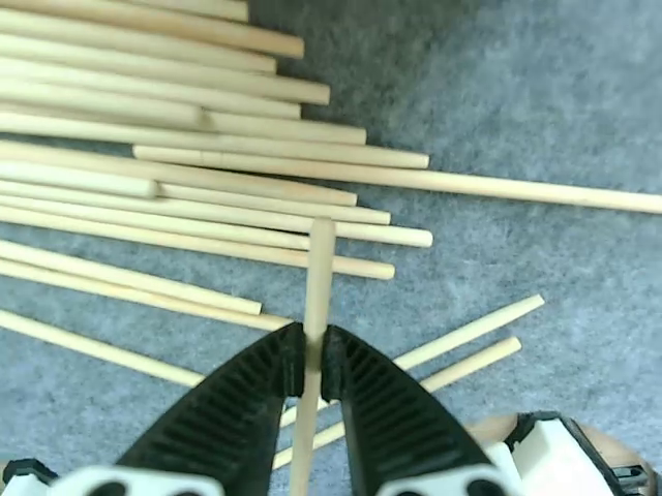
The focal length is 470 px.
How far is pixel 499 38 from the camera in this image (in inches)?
4.95

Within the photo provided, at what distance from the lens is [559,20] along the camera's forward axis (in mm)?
124

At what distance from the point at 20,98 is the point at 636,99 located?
0.172m

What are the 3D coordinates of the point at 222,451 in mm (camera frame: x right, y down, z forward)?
(-21, 36, 83)

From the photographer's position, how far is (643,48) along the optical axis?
0.418 ft

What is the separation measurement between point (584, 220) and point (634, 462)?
12.9 cm

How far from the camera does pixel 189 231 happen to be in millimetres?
147

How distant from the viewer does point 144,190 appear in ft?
0.449

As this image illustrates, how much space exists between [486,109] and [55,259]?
14.2 cm

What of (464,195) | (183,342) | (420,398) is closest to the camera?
(420,398)

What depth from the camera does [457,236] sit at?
154 millimetres

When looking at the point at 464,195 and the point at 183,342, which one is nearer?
the point at 464,195

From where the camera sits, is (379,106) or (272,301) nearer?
(379,106)

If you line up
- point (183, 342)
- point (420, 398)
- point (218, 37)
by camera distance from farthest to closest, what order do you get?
point (183, 342) → point (218, 37) → point (420, 398)

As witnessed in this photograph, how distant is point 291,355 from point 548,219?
95 millimetres

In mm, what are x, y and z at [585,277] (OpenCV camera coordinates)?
(84, 10, 162)

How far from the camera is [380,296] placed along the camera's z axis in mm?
165

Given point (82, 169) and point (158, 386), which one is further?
point (158, 386)

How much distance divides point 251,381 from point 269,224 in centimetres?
5.8

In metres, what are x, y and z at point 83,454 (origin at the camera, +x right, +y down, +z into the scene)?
(-0.111, 0.088, 0.200)

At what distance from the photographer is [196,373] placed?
17.9cm

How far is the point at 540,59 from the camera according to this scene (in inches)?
5.06

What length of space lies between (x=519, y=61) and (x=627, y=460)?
183 millimetres
